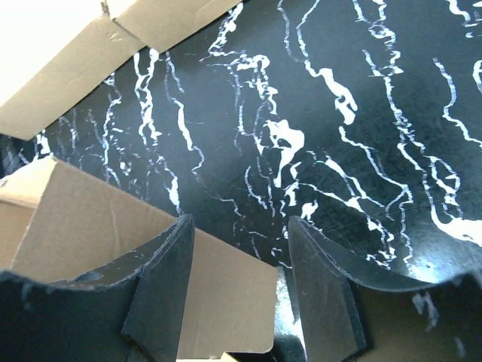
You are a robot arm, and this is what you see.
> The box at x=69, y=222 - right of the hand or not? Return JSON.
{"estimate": false}
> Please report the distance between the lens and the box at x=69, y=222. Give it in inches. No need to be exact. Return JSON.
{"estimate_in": 4}
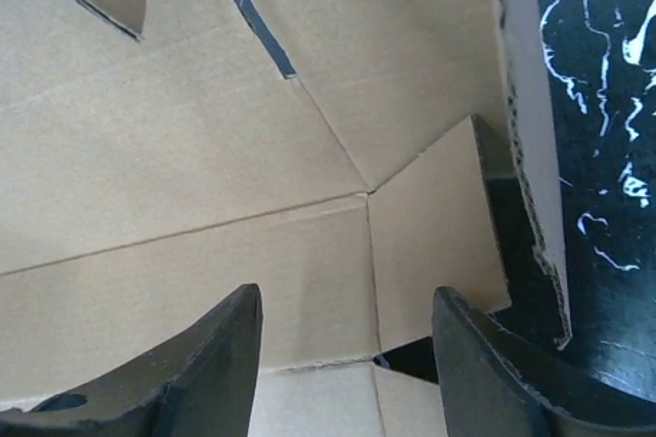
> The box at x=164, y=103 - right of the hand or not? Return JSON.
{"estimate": false}
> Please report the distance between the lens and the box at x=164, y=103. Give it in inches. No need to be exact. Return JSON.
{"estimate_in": 6}
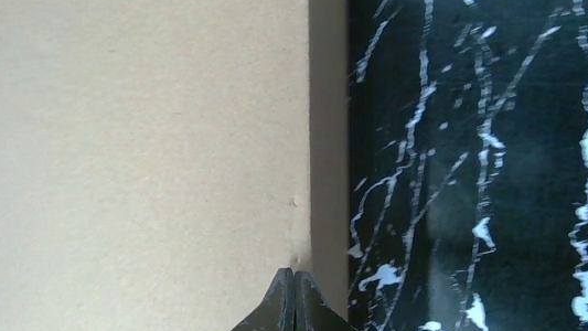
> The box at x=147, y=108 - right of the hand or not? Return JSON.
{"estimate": false}
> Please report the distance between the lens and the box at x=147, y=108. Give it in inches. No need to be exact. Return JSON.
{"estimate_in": 8}
